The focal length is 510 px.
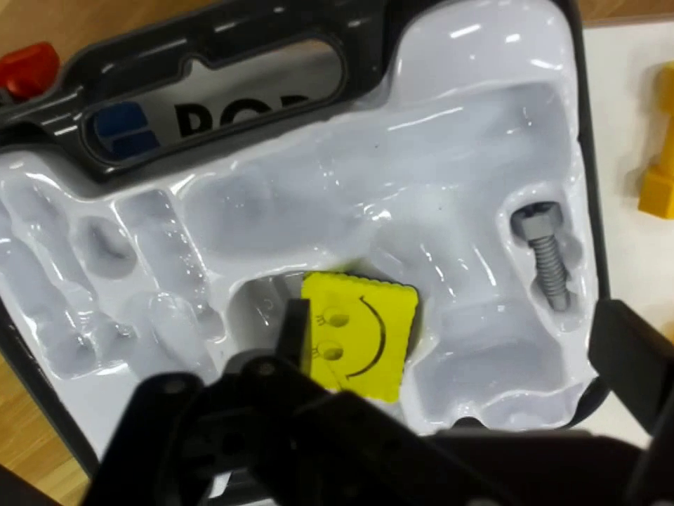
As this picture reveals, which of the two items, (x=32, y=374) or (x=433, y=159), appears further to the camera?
(x=32, y=374)

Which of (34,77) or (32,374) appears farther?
(32,374)

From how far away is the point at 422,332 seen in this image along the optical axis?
0.239m

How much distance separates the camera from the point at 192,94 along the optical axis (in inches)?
9.24

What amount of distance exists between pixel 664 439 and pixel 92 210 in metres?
0.209

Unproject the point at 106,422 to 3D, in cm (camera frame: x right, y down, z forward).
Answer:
(-11.0, 8.1, 25.2)

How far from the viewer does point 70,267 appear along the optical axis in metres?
0.233

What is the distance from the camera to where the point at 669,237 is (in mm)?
264

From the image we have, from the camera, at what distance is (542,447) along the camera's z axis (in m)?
0.092

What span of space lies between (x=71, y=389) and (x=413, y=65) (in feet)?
0.688

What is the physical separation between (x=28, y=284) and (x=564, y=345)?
243 millimetres

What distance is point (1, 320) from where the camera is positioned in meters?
0.238

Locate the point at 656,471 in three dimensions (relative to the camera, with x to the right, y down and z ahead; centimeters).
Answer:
(4.7, 3.2, 7.4)

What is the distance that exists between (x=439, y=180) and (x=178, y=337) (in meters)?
0.140

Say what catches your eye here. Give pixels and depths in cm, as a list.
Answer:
- grey screw (548, 256): 21.4 cm
- handle (140, 64): 19.4 cm
- whitish moulded insert (470, 154): 21.3 cm

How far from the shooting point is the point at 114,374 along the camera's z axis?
247 millimetres

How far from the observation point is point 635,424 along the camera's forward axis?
324 mm

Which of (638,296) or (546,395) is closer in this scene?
(546,395)
